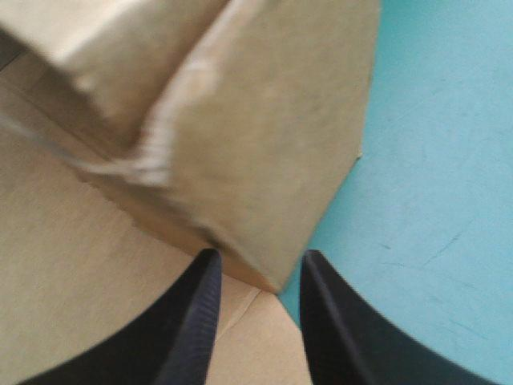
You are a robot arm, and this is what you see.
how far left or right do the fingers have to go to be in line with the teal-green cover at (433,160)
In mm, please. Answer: 106 mm to the right
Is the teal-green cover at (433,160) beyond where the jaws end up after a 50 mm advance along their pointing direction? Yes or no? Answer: yes
